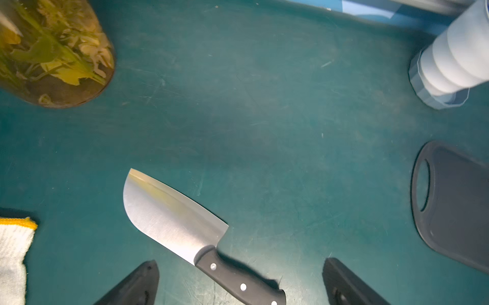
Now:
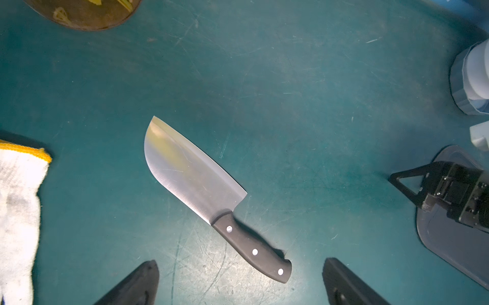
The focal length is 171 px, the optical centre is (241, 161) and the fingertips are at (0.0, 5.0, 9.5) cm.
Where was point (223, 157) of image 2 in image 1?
[200, 194]
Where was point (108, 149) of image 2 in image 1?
[89, 207]
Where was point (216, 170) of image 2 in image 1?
[195, 208]
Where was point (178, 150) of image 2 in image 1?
[156, 196]
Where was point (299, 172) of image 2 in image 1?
[278, 195]
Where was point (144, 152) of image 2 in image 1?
[123, 203]
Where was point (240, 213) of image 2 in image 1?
[224, 248]
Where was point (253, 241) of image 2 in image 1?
[240, 275]
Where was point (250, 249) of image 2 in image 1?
[238, 285]
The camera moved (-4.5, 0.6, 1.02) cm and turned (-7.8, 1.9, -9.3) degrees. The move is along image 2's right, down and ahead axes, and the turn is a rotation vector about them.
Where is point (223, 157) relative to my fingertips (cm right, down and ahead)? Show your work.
In image 1: (200, 194)
Lens distortion: small
With the camera's turn undone = (200, 194) rotated by (7.8, -1.9, 9.3) degrees = (192, 163)
Parallax in x = 192 - 223 = -31 px
Pixels from centre = 192 - 241 = -49 px
Depth = (focal length * move right - pixels from centre * move ahead) / parallax = (171 * (-4.5) - (-49) * 1.02) / (-31) = (-769.5 - (-49.98)) / (-31) = -719.52 / (-31) = 23.2 cm
Right of the camera = (x - centre x) * depth / focal length = (223 - 241) * 23.2 / 171 = -2.4 cm
Down from the camera = (y - centre y) * depth / focal length = (157 - 161) * 23.2 / 171 = -0.5 cm
Offset = (right, down, depth) - fingertips = (-2.4, -0.5, 23.2) - (0.0, 5.0, 9.5) = (-2.4, -5.5, 13.7) cm
Is that point where the fingertips would close? no
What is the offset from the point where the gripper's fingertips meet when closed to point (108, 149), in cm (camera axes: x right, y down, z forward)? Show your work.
In image 1: (89, 207)
Lens distortion: small
With the camera's turn undone = (89, 207) rotated by (7.8, -1.9, 9.3) degrees = (78, 158)
Parallax in x = 78 - 108 = -30 px
Pixels from centre = 78 - 241 = -163 px
Depth = (focal length * move right - pixels from centre * move ahead) / parallax = (171 * (-4.5) - (-163) * 1.02) / (-30) = (-769.5 - (-166.26)) / (-30) = -603.24 / (-30) = 20.1 cm
Right of the camera = (x - centre x) * depth / focal length = (108 - 241) * 20.1 / 171 = -15.6 cm
Down from the camera = (y - centre y) * depth / focal length = (149 - 161) * 20.1 / 171 = -1.4 cm
Offset = (right, down, depth) - fingertips = (-15.6, -1.4, 20.1) - (0.0, 5.0, 9.5) = (-15.6, -6.4, 10.6) cm
Is that point where the fingertips would close? no
